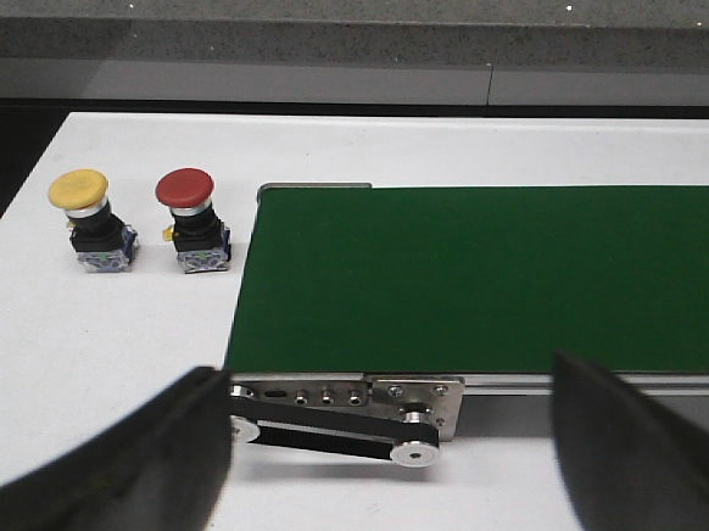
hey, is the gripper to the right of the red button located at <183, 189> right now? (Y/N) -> Y
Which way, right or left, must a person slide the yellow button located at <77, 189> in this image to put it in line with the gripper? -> right
